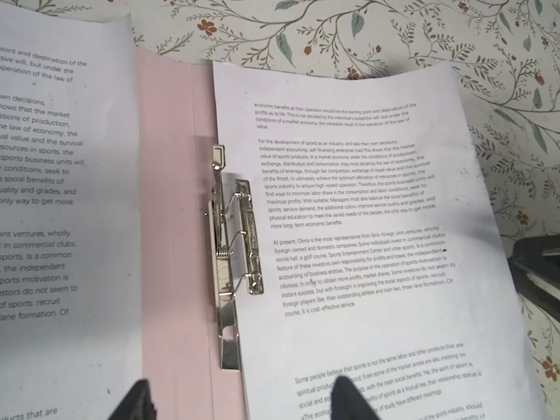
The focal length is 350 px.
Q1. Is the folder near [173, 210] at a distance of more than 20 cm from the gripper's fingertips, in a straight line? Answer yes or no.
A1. No

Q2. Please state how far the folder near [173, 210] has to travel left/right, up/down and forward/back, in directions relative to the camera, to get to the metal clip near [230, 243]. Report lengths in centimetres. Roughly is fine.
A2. Right: 4 cm, down: 2 cm, forward: 0 cm

